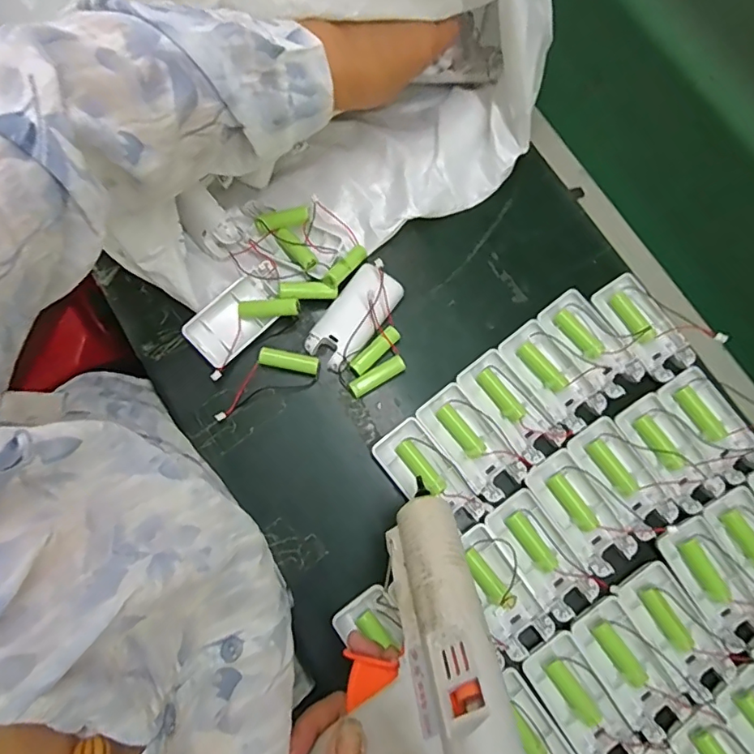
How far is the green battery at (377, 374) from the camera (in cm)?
44.3
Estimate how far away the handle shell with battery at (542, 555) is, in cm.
40.3
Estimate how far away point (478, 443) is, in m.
0.412
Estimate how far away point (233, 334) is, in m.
0.433
